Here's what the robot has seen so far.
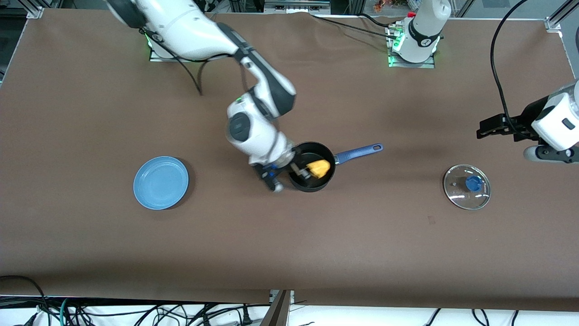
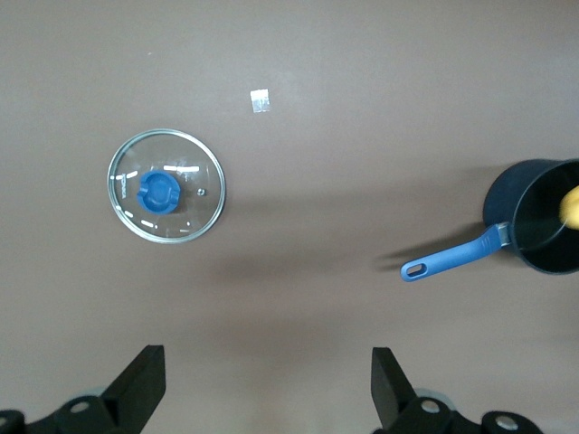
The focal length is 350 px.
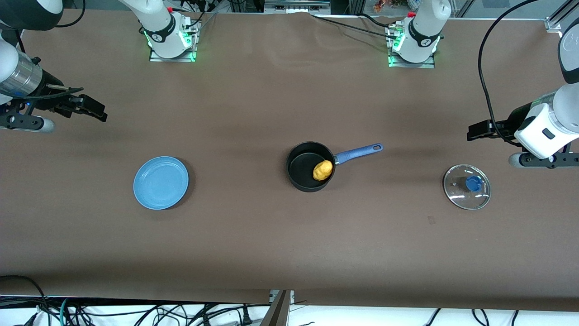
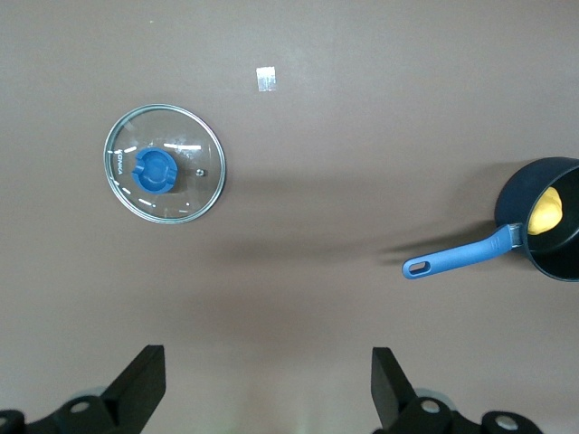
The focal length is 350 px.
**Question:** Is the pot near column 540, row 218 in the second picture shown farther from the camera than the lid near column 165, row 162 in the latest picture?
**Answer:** yes

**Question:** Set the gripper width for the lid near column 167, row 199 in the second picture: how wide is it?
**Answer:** 16.7 cm

